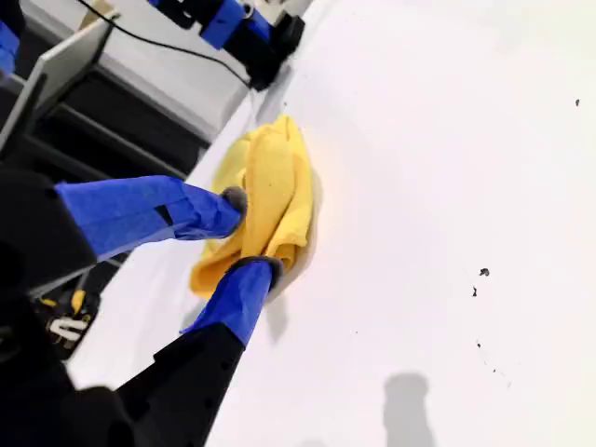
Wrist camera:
Which is further off, point (388, 407) or point (575, 315)?
Point (388, 407)
how far past point (572, 385) is point (447, 146), depth-wise
Roughly 9 centimeters
Point (462, 104) or point (109, 326), which one's closer?
Point (462, 104)
Camera-to-point (537, 223) range?
Roughly 15 centimeters
